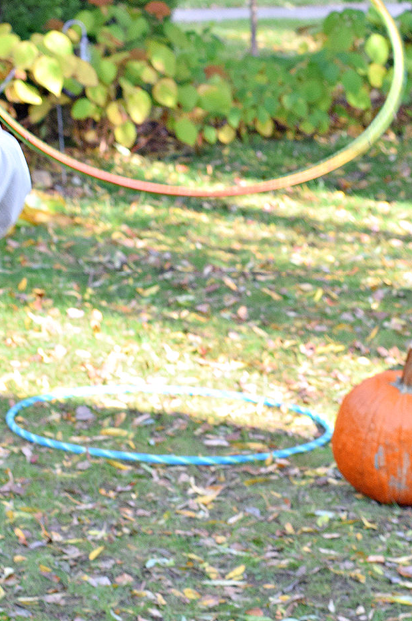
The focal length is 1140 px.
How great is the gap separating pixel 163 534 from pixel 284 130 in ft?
19.7

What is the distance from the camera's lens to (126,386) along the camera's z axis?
4.85 meters

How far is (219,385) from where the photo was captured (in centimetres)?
520

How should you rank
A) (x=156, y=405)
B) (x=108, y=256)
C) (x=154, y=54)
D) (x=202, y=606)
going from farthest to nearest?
(x=154, y=54) → (x=108, y=256) → (x=156, y=405) → (x=202, y=606)

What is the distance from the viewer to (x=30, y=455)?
4410 mm

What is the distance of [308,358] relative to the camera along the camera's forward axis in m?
5.52

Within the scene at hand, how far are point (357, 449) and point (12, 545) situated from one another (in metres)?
1.27

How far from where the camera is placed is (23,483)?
4.20m

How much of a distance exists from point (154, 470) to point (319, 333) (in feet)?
5.55

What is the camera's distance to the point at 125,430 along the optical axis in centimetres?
472

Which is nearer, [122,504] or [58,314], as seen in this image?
[122,504]

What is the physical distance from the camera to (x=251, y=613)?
137 inches

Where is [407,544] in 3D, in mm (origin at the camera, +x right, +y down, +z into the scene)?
(695, 804, 3929)

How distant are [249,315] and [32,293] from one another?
115 centimetres

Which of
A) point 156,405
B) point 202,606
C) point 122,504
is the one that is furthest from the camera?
point 156,405

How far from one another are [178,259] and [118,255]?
1.19 feet

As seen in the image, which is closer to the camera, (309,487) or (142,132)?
(309,487)

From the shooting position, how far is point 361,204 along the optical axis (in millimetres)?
8136

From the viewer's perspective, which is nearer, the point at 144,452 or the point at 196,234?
the point at 144,452

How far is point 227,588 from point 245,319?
2475 mm

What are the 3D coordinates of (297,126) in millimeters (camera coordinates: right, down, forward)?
(755, -1527, 9400)

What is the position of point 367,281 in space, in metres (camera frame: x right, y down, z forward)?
(0.95, -0.17, 6.65)

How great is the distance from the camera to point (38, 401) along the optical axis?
489 centimetres
